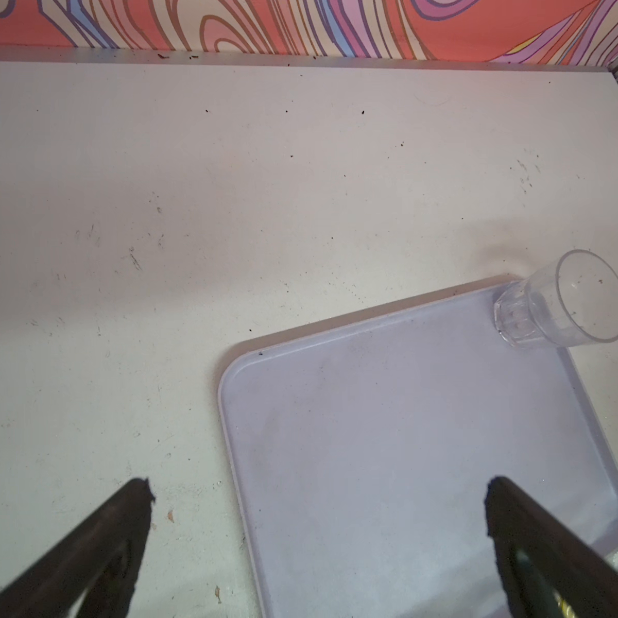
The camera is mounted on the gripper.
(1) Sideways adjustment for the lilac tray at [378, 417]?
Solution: Right 2.3 inches.
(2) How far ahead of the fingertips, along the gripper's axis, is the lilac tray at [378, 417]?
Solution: 7.1 inches.
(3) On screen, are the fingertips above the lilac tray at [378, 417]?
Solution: No.
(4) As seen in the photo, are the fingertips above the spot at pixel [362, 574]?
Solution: Yes.
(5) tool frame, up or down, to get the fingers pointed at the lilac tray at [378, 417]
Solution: Down.
